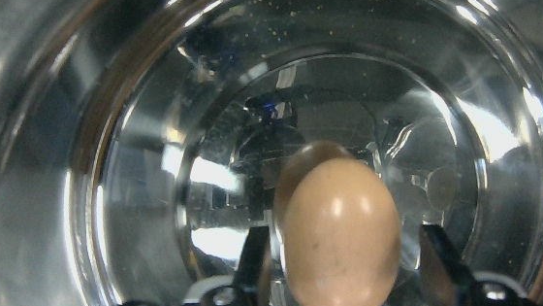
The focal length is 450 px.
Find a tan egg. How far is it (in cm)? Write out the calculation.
Position in the image: (343, 243)
Edges: (283, 238), (399, 238)
Span in the image = 399 - 283 = 116 px
True span: about 4.4 cm
Distance from the camera = focal length * true span / span in the image = 450 * 4.4 / 116 = 17.1 cm
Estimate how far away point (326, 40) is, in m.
0.189
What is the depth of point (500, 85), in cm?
18.7
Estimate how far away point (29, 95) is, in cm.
11.6
